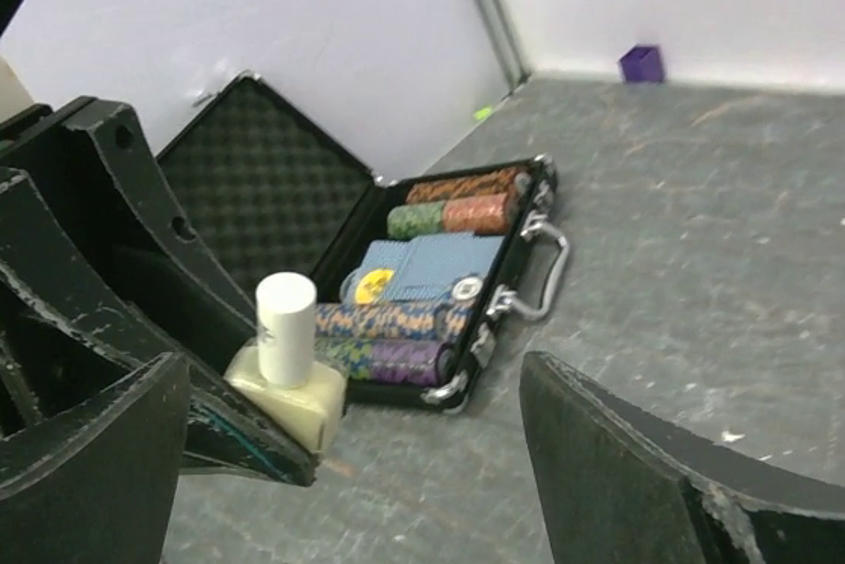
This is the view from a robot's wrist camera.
Q: If a printed copy of the photo were rotated by 180 degrees once, where would the white cap near [287, 289] be, left or right?
A: Right.
Q: With columns numbered from the left edge, is the column shift that would bring the white cap near [287, 289] to the centre negative or positive?
A: Positive.
Q: Suppose the gripper picks items starting from the bottom of the frame and working up. Which of the bottle near [292, 383] or the white cap near [287, 289] does it pick second?
A: The white cap.
